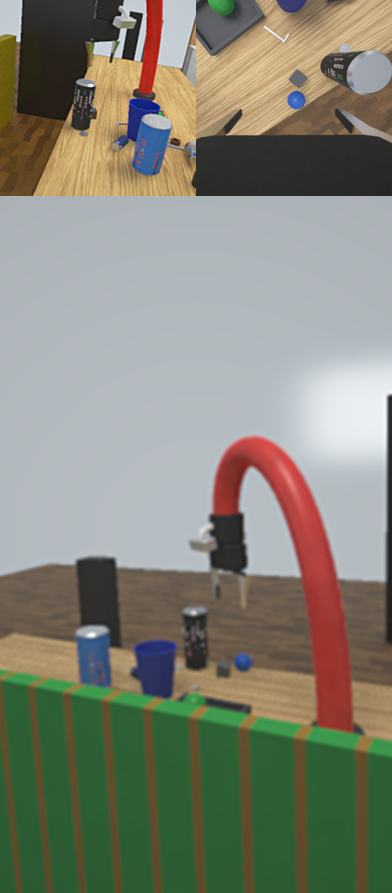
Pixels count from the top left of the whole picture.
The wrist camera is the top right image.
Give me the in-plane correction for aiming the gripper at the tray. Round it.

Left: 14 centimeters / up: 12 centimeters

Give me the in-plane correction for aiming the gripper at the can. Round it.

Right: 8 centimeters / up: 4 centimeters

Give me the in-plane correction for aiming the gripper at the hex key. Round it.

Left: 2 centimeters / up: 10 centimeters

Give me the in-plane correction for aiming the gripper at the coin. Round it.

Right: 12 centimeters / up: 7 centimeters

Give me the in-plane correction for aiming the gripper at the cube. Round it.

Right: 2 centimeters / up: 1 centimeter

